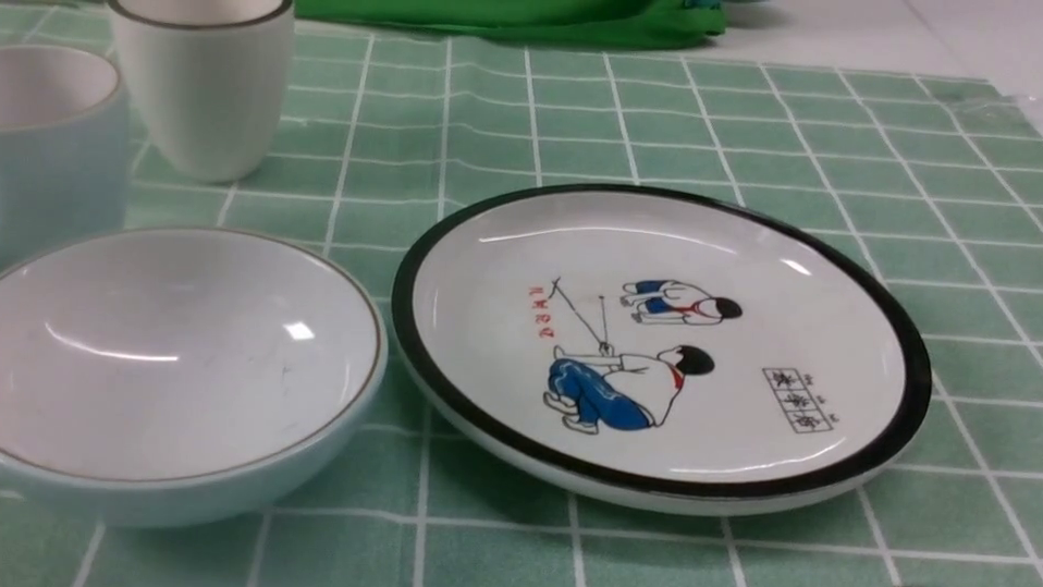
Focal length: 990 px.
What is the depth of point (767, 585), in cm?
30.4
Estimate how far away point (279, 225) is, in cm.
44.0
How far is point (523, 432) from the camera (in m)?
0.338
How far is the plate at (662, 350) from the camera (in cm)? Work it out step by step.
Actual span ≈ 19.1 cm
Edge pixels: (392, 302), (929, 397)
Apparent span = sqrt((929 - 392)^2 + (397 - 302)^2) = 545 px
Depth = focal length * actual span / apparent span = 990 * 19.1 / 545 = 34.7 cm
